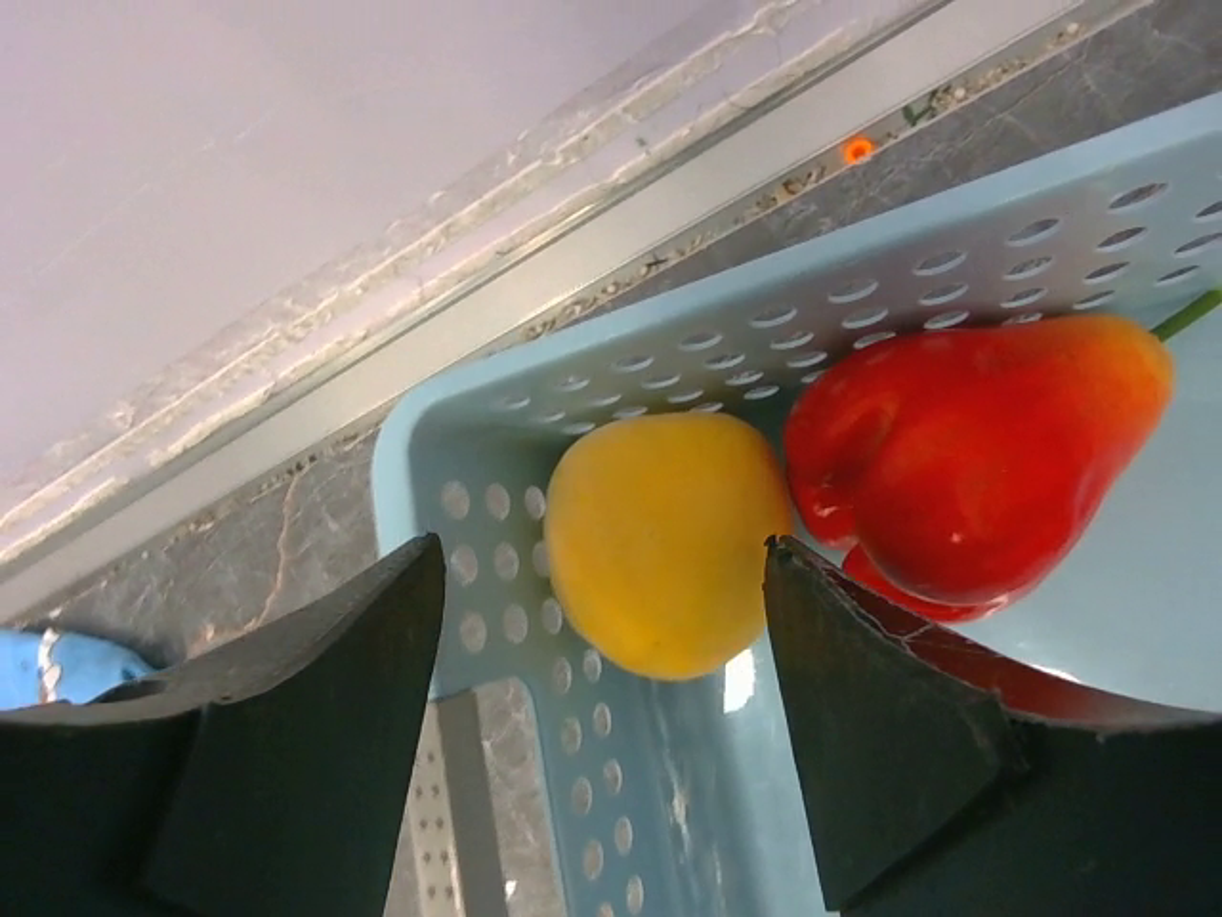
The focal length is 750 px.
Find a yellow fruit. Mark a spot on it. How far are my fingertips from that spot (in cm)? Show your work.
Where the fingertips would meet: at (601, 545), depth ≈ 14.9 cm
Yellow fruit: at (669, 505), depth ≈ 15.4 cm
Forward = object depth - fingertip depth = 15.4 - 14.9 = 0.5 cm
Right of the fingertips ≈ 1.4 cm
Down from the fingertips ≈ -0.8 cm
Straight-line distance = √(forward² + right² + down²) = √(0.5² + 1.4² + (-0.8)²) = 1.7 cm
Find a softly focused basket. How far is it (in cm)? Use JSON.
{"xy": [673, 784], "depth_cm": 20.8}
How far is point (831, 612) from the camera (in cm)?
10.4
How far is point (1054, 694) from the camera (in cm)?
7.3
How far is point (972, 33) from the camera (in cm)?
20.7
